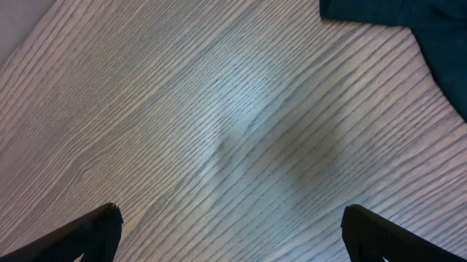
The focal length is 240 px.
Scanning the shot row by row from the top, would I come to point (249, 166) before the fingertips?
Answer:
yes
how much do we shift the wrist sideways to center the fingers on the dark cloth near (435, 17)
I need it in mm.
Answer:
179 mm to the right
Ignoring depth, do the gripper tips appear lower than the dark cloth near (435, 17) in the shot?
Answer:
yes
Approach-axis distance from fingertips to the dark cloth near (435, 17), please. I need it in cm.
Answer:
16.0 cm
